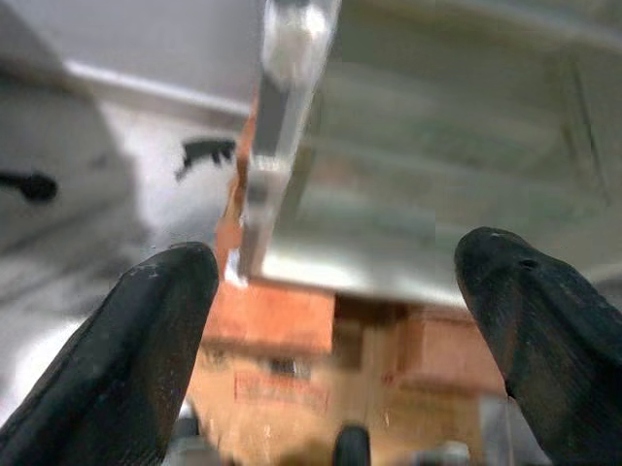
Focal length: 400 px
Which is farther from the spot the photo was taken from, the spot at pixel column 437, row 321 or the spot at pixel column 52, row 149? The spot at pixel column 52, row 149
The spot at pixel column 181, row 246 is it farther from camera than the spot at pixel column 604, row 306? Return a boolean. True
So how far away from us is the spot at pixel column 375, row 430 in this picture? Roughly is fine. 71 cm
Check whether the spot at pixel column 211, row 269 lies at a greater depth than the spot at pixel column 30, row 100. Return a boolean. False
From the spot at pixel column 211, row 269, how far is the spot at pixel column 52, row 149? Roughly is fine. 92 cm
